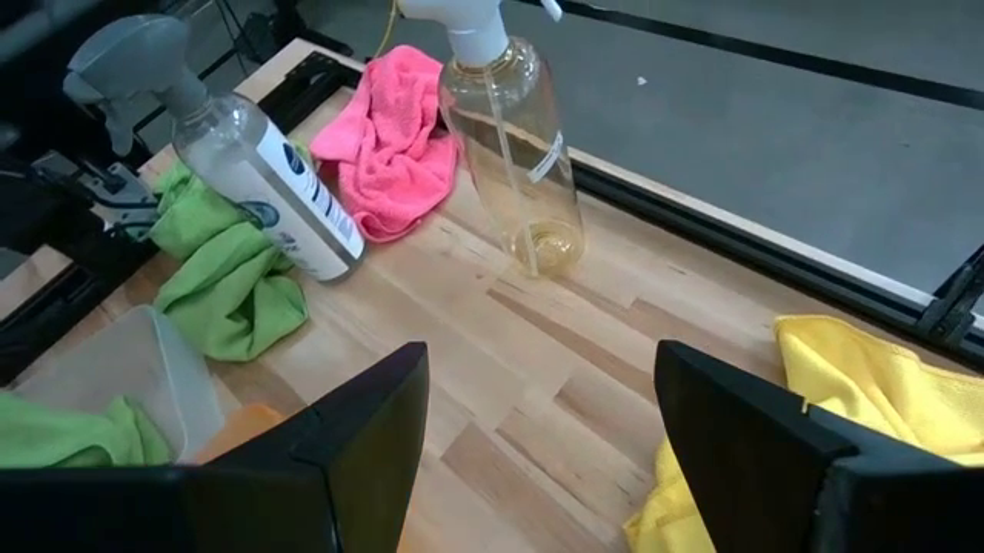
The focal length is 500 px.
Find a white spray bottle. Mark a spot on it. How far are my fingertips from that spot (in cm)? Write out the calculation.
Where the fingertips would meet: pixel (550, 364), depth ≈ 10.9 cm
White spray bottle: pixel (271, 162), depth ≈ 39.8 cm
Ahead = object depth - fingertip depth = 39.8 - 10.9 = 28.9 cm
Right of the fingertips ≈ -19.5 cm
Down from the fingertips ≈ -11.2 cm
Total distance = sqrt(ahead^2 + right^2 + down^2) = sqrt(28.9^2 + (-19.5)^2 + (-11.2)^2) = 36.6 cm
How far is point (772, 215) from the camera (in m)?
1.430
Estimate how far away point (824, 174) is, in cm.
146.0
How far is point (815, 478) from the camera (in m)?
0.060
